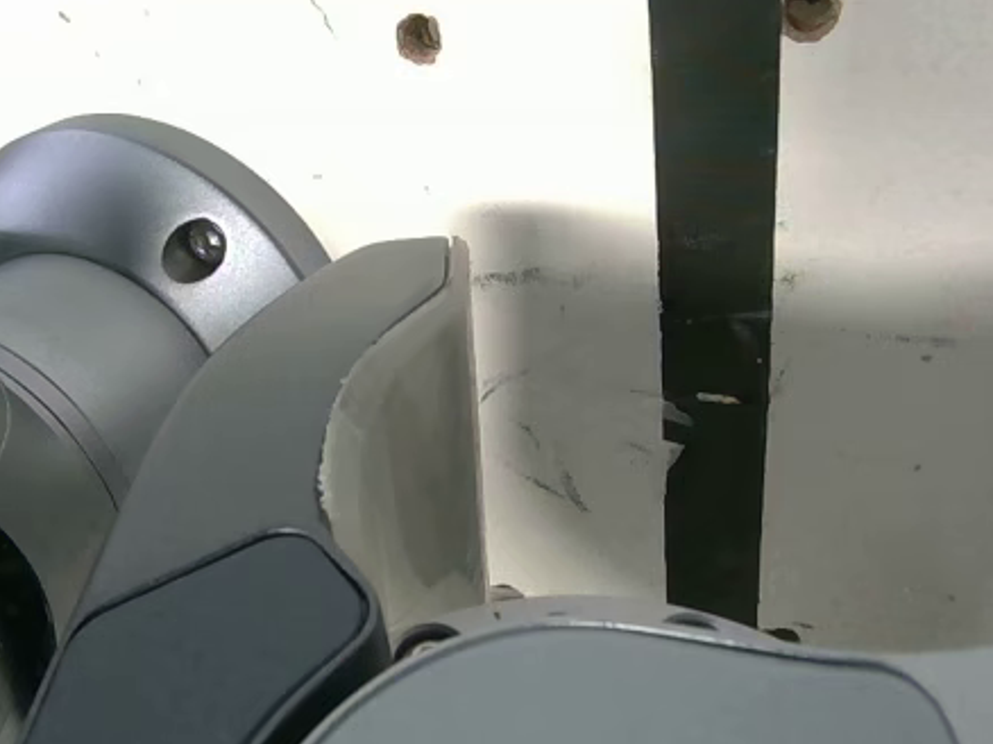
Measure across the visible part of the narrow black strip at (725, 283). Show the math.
Real size ≈ 2.0 cm
Endpoints: (658, 283), (771, 283)
Size in the image = 771 − 658 = 113 px
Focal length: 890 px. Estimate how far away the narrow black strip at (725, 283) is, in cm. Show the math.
Depth = focal length × real size ÷ size in the image = 890 × 2.0 ÷ 113 = 15.8 cm
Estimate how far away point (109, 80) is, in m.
0.183
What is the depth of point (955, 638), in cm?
18.1
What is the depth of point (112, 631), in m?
0.069
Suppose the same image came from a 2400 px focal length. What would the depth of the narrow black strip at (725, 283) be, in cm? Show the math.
Depth = focal length × real size ÷ size in the image = 2400 × 2.0 ÷ 113 = 42.5 cm
